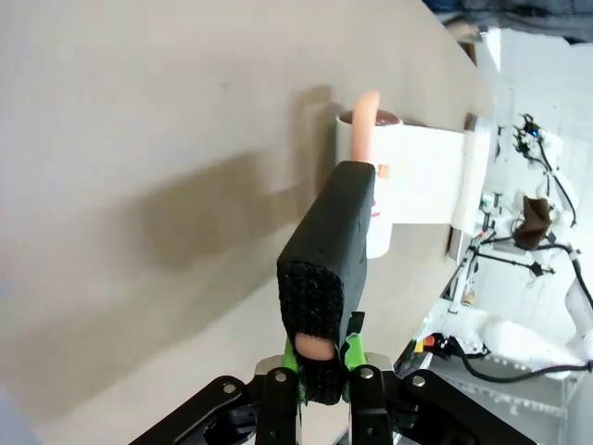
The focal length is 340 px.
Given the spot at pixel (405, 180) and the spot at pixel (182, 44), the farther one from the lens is the spot at pixel (405, 180).
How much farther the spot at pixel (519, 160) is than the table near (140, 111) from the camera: 275 cm.
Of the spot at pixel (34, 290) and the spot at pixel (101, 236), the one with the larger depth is the spot at pixel (101, 236).
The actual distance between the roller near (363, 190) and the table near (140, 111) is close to 10 cm.
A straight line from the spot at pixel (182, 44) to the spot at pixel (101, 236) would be 9 cm long.
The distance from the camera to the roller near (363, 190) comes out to 13 cm.
